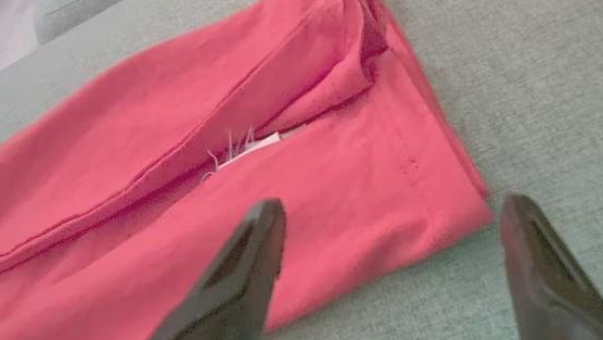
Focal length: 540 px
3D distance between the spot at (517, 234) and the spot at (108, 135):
19.3 cm
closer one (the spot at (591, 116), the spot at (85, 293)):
The spot at (591, 116)
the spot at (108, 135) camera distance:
24.0 cm
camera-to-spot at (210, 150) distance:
20.8 cm
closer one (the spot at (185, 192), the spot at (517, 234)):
The spot at (517, 234)
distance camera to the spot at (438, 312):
14.5 cm
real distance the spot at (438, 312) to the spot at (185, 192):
10.8 cm
